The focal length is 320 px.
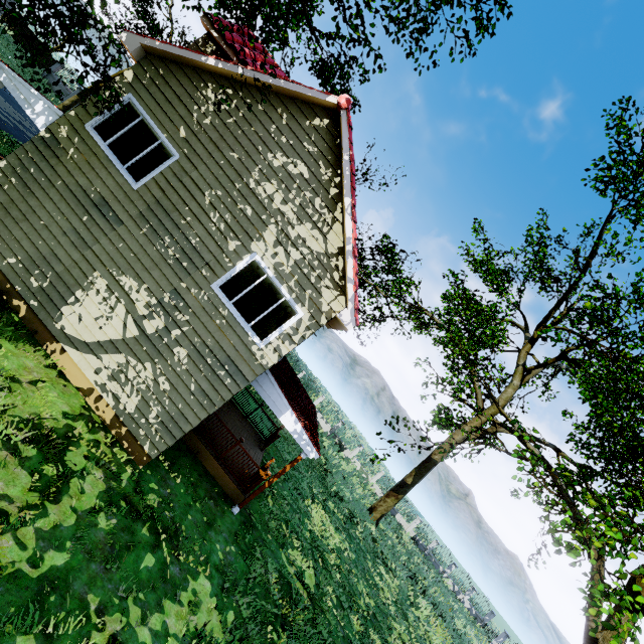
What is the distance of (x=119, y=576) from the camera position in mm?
5734

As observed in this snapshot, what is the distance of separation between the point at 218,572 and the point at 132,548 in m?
2.57

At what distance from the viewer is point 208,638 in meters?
6.41

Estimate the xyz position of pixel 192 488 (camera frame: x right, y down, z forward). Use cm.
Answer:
(-365, 470, 909)

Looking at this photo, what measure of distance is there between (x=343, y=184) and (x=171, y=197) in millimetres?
4290

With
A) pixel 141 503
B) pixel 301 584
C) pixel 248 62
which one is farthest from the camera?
pixel 301 584

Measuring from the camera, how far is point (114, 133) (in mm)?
8031

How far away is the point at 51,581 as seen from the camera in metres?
4.84

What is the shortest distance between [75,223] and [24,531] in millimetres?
6526

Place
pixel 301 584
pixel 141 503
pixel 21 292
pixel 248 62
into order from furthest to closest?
1. pixel 301 584
2. pixel 248 62
3. pixel 21 292
4. pixel 141 503

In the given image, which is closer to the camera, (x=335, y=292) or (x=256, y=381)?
(x=335, y=292)

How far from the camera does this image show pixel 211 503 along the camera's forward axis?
9375mm

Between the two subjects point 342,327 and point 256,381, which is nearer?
point 342,327

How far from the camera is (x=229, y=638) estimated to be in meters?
6.81

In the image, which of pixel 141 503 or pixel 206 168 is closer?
pixel 141 503

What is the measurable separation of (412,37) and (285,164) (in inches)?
157

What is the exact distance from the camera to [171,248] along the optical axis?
7988 millimetres

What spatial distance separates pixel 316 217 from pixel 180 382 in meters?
5.33

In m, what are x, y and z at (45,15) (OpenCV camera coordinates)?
(-4.94, -5.48, 5.76)

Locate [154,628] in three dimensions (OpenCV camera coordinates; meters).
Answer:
(-2.94, 5.37, 5.64)

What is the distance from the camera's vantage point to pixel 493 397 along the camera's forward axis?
1525 centimetres

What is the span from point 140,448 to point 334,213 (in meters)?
7.56

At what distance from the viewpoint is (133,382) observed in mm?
7902
